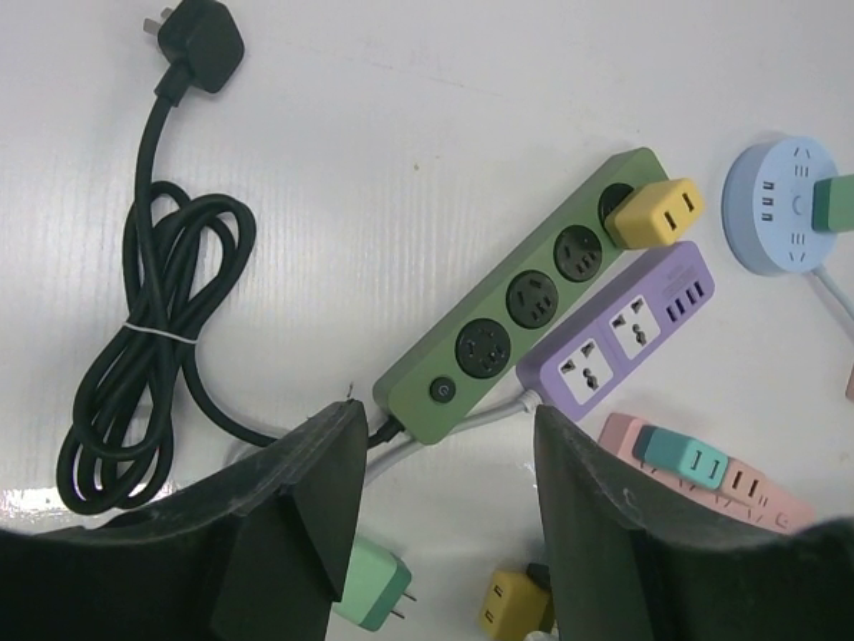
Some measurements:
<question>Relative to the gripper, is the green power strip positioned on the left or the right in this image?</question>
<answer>Right</answer>
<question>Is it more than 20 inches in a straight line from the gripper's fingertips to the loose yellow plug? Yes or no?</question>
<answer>No</answer>
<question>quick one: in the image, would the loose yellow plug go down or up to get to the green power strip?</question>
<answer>Up</answer>
